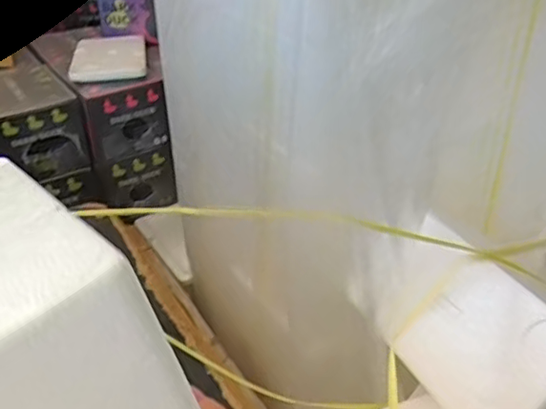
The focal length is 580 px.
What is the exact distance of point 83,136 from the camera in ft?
3.984

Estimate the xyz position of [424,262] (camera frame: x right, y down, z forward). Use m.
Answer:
(0.136, 0.052, 0.521)

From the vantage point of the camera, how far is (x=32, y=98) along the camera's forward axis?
1.169m

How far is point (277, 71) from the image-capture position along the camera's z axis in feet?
2.003

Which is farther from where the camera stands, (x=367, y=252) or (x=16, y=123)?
(x=16, y=123)

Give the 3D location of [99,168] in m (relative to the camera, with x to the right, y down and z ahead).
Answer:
(-0.376, -0.078, 1.262)

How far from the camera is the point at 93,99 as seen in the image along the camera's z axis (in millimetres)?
1186

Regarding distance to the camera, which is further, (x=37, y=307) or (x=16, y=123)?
(x=16, y=123)

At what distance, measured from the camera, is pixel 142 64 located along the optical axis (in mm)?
1267

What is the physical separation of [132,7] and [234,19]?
834mm

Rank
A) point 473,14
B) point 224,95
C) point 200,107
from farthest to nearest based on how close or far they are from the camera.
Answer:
point 200,107 > point 224,95 > point 473,14

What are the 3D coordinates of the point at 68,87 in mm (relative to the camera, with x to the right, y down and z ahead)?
(-424, -242, 1204)

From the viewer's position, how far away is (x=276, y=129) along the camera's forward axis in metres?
0.662

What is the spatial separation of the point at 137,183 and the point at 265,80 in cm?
74.4

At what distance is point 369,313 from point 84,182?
0.874m

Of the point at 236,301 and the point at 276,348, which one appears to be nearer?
the point at 276,348

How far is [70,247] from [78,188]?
108.8 cm

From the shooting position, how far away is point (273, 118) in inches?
25.80

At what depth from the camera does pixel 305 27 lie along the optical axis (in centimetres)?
53.6

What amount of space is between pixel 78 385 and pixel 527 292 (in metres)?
0.374

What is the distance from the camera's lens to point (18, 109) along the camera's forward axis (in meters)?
1.125

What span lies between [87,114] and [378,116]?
87.5 cm

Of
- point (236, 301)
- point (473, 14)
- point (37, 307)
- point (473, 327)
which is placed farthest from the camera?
point (236, 301)
